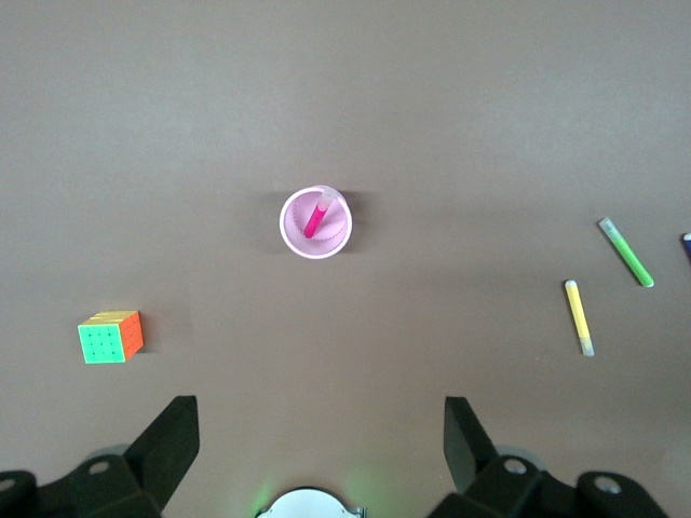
[request] What's the depth of the spot at (458, 234) in this frame in inches? Reply in plain English.
[reply] The distance between the camera and the spot at (458, 234) comes out to 24.6 in.
[request] I want to know how far the spot at (280, 60) is from the camera. I need it in inches. Reply in plain English.
[reply] In this image, the depth of the spot at (280, 60) is roughly 22.3 in.
[request] Along the viewing direction, how far away is the spot at (408, 280) in inches? Reply in plain English.
[reply] The depth of the spot at (408, 280) is 25.2 in.
